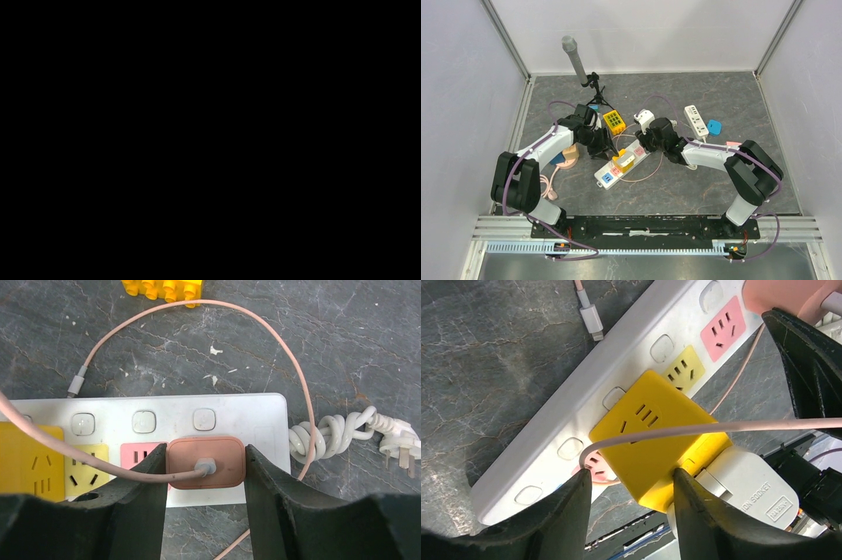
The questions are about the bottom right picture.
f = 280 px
required lateral move for the white plug at x=751, y=488	right
the yellow adapter at x=648, y=462 separation from fingertips	0.4 inches
viewer distance to the white plug at x=751, y=488	6.0 inches
